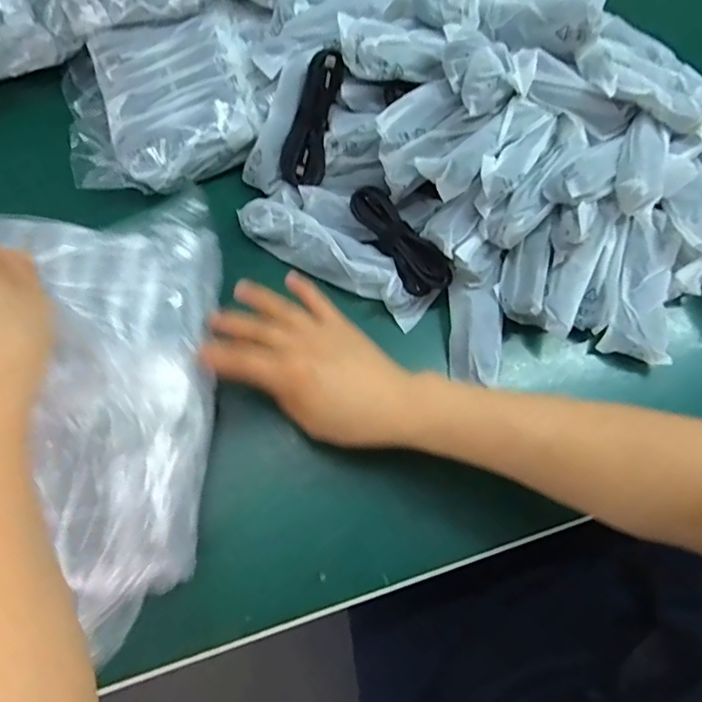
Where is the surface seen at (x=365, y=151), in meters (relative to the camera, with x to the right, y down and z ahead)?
(0.013, -0.177, 0.473)

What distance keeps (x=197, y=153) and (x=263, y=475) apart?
27.9 centimetres

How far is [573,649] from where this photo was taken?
432 mm

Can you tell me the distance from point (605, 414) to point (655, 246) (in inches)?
8.43

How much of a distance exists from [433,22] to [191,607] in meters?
0.512

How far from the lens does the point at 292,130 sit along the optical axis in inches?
18.04

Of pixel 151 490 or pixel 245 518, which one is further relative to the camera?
pixel 245 518

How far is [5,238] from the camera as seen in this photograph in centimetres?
39.8

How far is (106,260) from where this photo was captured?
0.390 meters

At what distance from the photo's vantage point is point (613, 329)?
17.64 inches

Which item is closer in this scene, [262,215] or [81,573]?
[81,573]

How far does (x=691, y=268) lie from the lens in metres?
0.462

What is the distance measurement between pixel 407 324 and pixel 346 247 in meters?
0.083

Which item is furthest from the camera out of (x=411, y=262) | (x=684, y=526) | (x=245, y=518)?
(x=411, y=262)

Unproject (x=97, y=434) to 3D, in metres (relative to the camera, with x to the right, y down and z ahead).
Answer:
(-0.163, 0.054, 0.345)

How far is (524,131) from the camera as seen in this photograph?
443 mm

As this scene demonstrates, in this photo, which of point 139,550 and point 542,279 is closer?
point 139,550

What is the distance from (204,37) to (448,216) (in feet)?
0.899

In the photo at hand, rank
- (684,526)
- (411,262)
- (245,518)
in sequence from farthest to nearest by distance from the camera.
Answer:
(411,262) > (245,518) > (684,526)

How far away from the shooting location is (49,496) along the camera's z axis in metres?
0.330

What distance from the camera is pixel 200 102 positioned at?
46.4 cm

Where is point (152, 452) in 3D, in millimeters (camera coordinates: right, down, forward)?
(-129, 66, 350)

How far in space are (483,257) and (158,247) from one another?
0.255m
